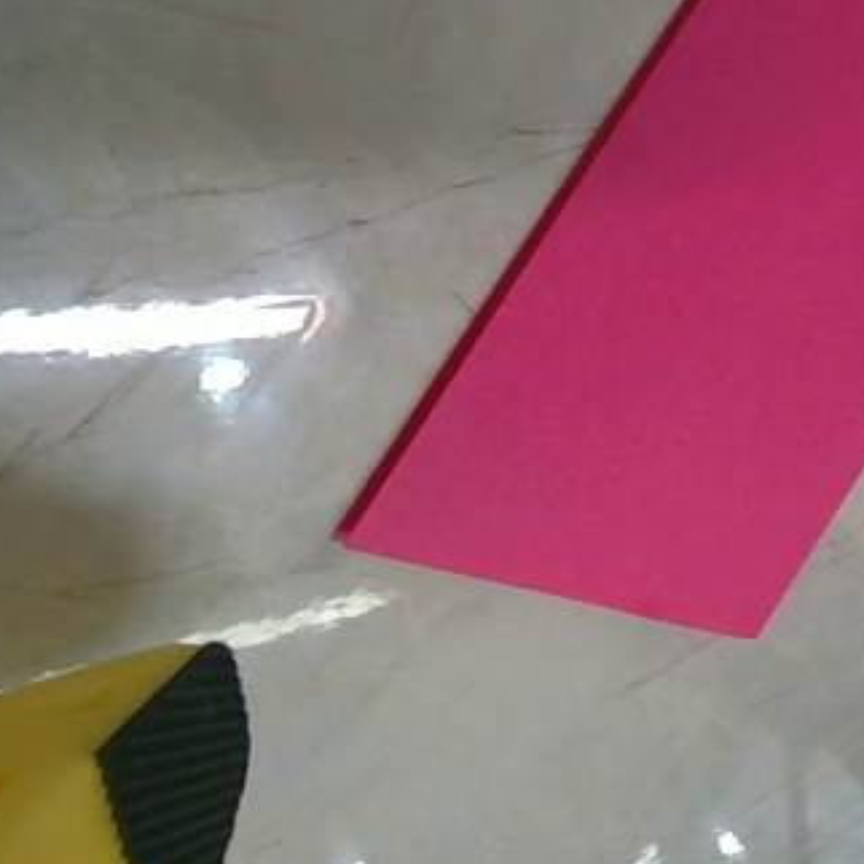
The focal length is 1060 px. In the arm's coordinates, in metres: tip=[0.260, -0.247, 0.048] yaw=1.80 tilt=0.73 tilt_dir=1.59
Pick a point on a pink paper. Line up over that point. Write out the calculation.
Pink paper: at (672, 390)
Where the gripper would land: (400, 506)
Offset right in the picture ≈ 0.040 m
Offset up in the picture ≈ -0.005 m (measured in the arm's xy plane; from this camera angle, the point appears above the landing spot)
Picture right, in the arm's axes = (cos(yaw), sin(yaw)) = (cos(1.80), sin(1.80)) = (-0.227, 0.974)
Picture up, in the arm's axes = (-sin(yaw), cos(yaw)) = (-0.974, -0.227)
Move = offset right * picture right + offset up * picture up = 0.040 * (-0.227, 0.974) + (-0.005) * (-0.974, -0.227) = (-0.004, 0.040) m
New position = tip + move = (0.260, -0.247) + (-0.004, 0.040) = (0.256, -0.207) m
Distance to move = sqrt((-0.004)^2 + 0.040^2) = 0.040 m
Lined up already (within 0.02 m)? 0.040 >= 0.02, so no
